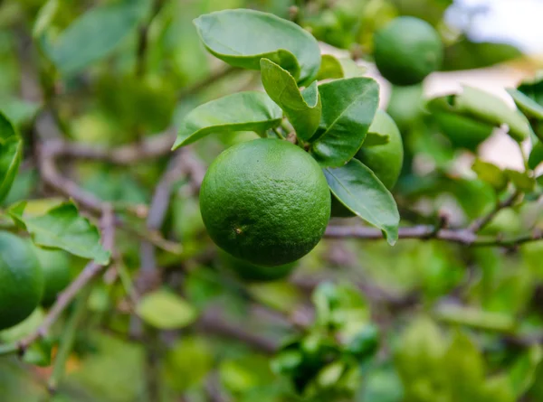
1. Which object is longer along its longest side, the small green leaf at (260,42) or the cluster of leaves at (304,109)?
The cluster of leaves
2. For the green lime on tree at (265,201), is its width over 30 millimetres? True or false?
True
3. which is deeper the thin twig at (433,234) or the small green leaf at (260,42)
The thin twig
